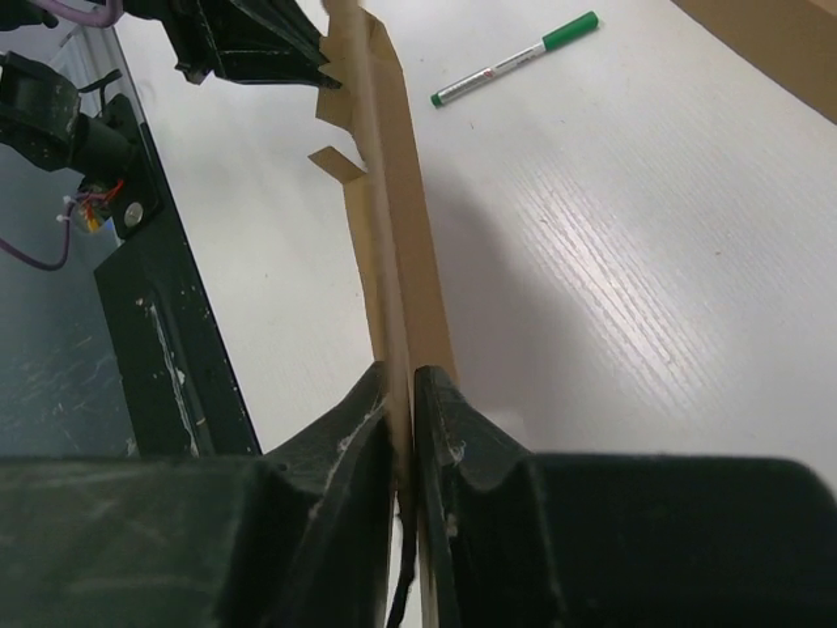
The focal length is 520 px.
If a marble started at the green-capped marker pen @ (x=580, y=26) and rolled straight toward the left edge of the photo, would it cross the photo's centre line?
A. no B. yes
B.
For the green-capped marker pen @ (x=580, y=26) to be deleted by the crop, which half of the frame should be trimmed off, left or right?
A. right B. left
A.
